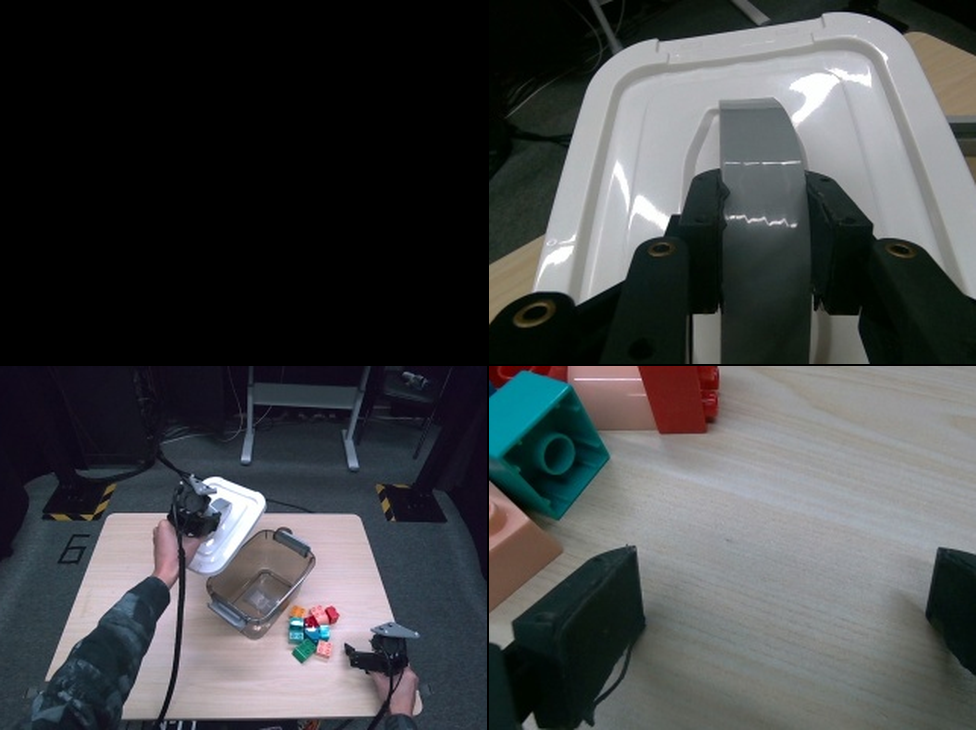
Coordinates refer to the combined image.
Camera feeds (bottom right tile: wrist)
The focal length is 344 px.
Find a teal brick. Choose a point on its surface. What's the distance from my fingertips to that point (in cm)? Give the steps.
Where the fingertips would meet: at (781, 560), depth ≈ 11.2 cm
Teal brick: at (532, 442), depth ≈ 10.2 cm
Ahead = object depth − fingertip depth = 10.2 − 11.2 = -1.0 cm
Right of the fingertips ≈ -7.5 cm
Down from the fingertips ≈ -3.6 cm
Total distance = √(ahead² + right² + down²) = √((-1.0)² + (-7.5)² + (-3.6)²) = 8.4 cm
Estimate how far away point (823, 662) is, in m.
0.10
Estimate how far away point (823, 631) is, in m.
0.10
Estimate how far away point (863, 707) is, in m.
0.09
